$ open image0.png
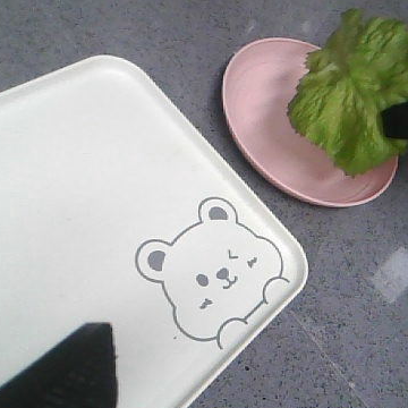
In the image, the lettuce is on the right.
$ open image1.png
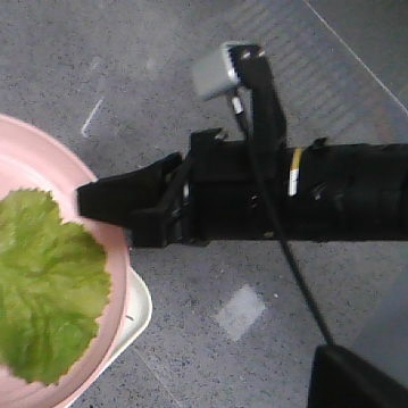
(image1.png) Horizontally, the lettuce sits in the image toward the left.
